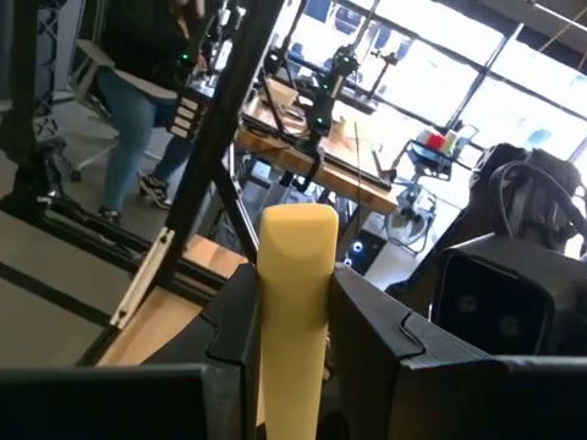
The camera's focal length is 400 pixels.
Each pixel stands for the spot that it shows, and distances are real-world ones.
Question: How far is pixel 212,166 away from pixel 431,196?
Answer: About 3.45 meters apart.

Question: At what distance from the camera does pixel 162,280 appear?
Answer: 0.61 meters or so.

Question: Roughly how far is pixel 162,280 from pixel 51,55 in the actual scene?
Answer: ~0.34 meters

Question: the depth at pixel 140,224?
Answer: Looks like 2.13 meters.

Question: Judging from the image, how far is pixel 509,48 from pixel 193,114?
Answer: I get 3.51 meters.

